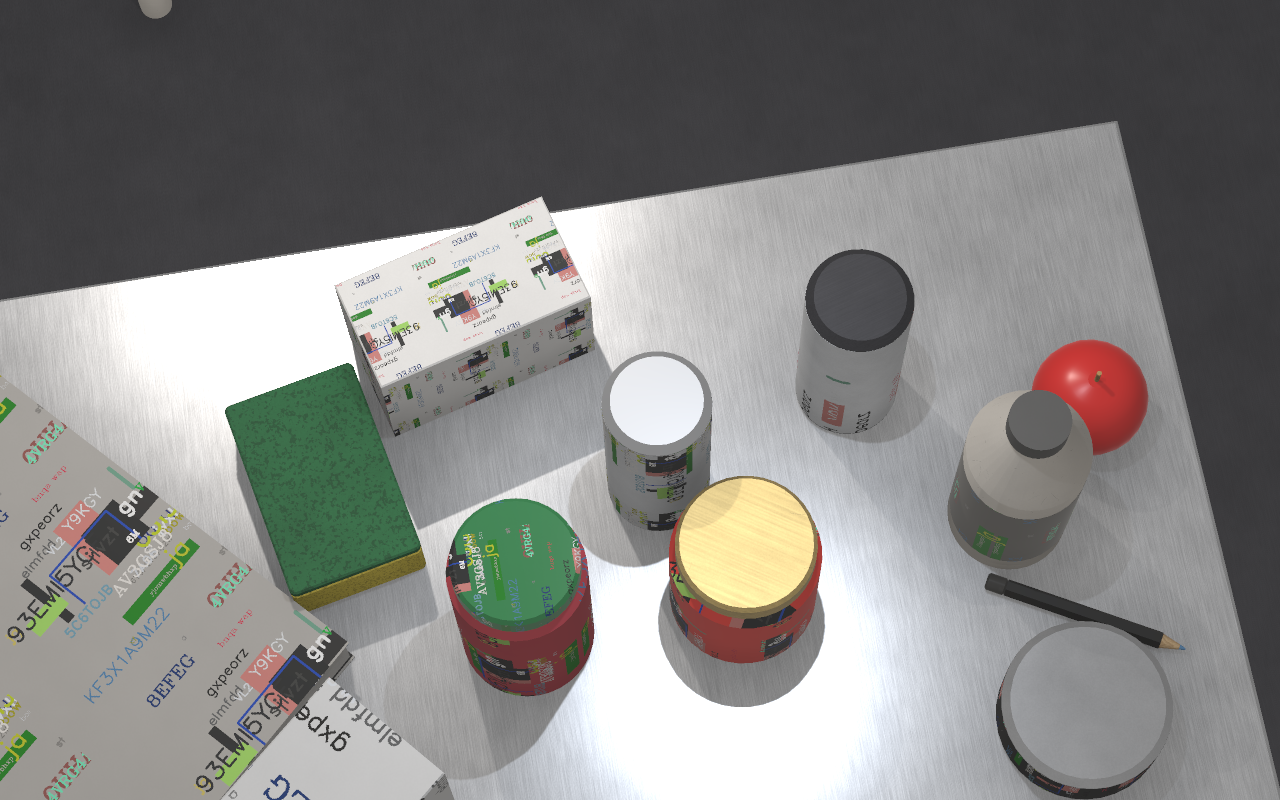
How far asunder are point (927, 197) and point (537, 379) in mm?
233

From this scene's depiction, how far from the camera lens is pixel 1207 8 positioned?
2.57m

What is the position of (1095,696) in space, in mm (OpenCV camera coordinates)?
(225, 147, 1446)

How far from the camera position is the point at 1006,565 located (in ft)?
4.91

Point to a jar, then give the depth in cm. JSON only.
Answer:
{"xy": [521, 596], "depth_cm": 136.0}

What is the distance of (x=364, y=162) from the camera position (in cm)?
253.4

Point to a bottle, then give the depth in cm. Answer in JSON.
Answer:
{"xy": [1019, 478], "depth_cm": 139.5}

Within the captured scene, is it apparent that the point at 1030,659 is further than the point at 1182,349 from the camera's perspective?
No

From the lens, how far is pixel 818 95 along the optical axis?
8.364 feet

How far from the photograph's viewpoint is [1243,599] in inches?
94.34

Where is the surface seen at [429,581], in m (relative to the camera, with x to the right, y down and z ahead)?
(-0.109, 0.094, 1.506)

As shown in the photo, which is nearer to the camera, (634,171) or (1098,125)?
(1098,125)

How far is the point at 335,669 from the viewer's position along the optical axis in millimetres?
1484

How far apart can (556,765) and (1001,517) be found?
0.844ft

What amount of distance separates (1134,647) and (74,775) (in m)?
0.53

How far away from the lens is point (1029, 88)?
2.55 metres

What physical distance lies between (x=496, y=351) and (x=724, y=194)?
6.79 inches

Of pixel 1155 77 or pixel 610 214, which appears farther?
pixel 1155 77

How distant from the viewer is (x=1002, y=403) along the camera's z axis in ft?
4.64
